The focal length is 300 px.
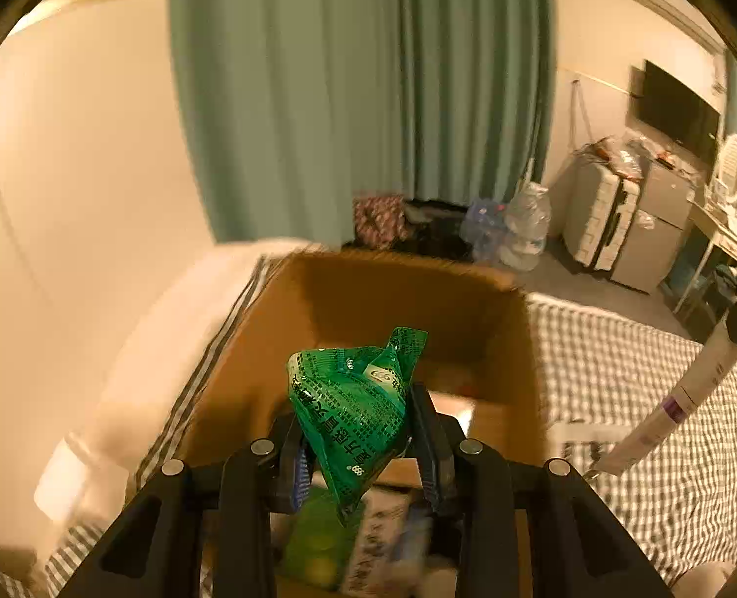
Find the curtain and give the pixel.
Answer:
(352, 100)

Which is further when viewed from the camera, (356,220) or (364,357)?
(356,220)

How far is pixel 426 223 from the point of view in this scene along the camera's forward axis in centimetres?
174.1

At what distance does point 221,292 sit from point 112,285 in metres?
0.19

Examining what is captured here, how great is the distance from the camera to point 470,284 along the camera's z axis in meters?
0.28

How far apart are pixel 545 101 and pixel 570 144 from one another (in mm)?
302

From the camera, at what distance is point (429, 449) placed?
75 millimetres

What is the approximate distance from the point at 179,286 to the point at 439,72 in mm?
1782

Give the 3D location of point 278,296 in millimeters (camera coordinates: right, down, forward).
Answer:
(-83, -3, 270)

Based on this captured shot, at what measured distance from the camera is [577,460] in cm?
25.1

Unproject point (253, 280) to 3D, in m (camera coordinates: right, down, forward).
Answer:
(-0.189, -0.032, 0.477)

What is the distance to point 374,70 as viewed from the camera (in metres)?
1.29

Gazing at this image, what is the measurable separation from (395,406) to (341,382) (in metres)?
0.02

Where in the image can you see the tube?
(671, 409)

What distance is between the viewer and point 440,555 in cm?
15.3

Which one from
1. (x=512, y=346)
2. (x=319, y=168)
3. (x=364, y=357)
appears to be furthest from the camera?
(x=319, y=168)

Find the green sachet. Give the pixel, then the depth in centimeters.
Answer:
(353,409), 8.9 centimeters

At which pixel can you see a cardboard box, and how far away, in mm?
(504, 341), 263 mm

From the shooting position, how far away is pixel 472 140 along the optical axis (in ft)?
5.38

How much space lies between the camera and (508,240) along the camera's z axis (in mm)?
1443

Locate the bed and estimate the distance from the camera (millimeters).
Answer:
(622, 370), 324 millimeters

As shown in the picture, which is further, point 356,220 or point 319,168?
point 356,220
